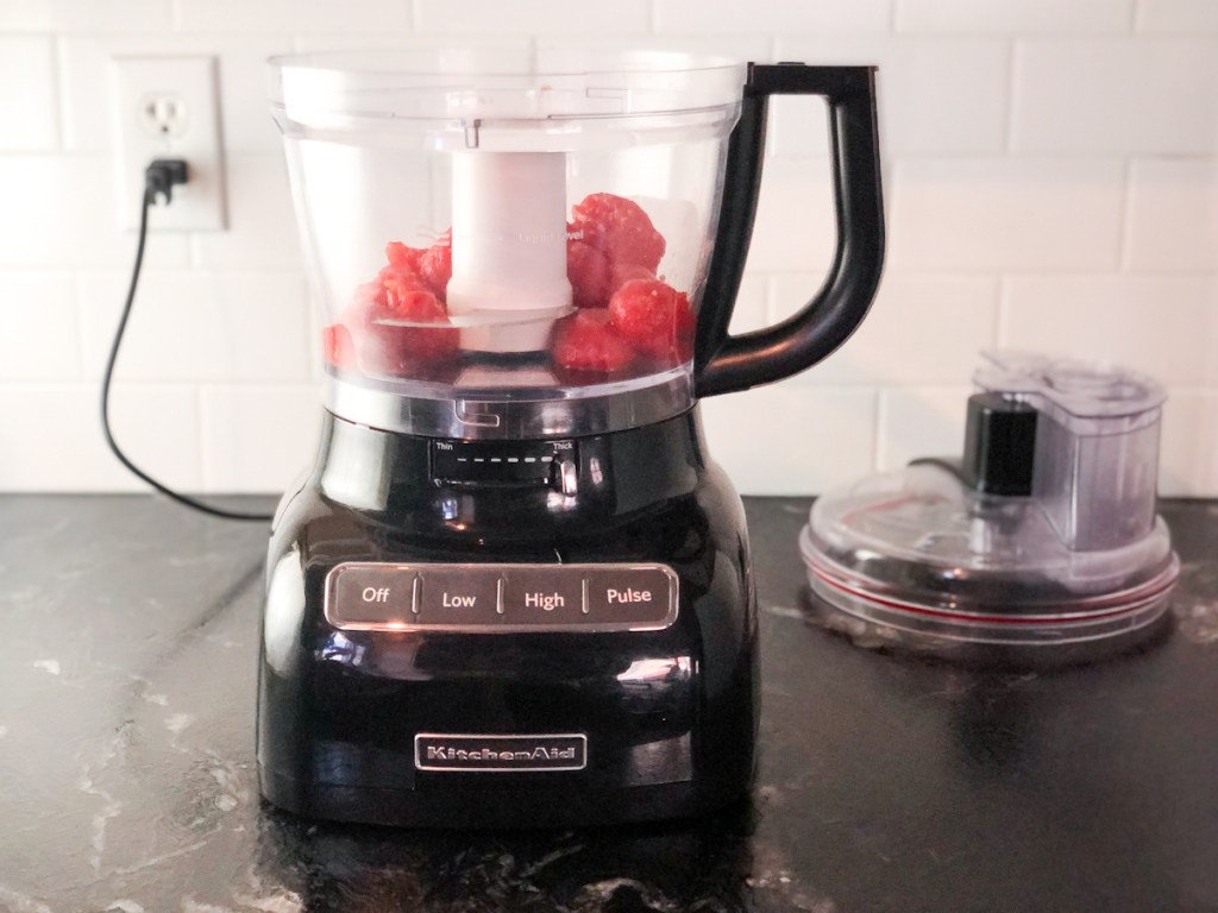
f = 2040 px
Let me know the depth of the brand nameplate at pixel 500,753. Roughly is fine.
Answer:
Approximately 0.9 m.
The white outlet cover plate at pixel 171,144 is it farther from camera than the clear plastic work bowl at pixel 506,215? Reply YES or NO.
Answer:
YES.
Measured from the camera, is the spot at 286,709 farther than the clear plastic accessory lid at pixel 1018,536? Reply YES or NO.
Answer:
NO.
